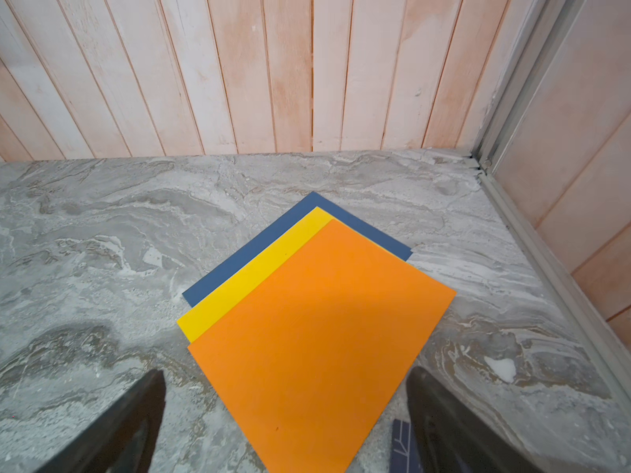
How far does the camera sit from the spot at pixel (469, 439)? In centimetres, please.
approx. 7.0 cm
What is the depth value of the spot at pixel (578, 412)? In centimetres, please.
approx. 21.6 cm
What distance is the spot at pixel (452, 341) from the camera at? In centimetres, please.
approx. 24.7 cm
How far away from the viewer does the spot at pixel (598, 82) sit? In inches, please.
approx. 11.9 in
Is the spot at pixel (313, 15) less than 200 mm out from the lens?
no
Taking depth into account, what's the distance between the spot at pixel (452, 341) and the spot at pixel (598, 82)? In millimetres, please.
approx. 293 mm
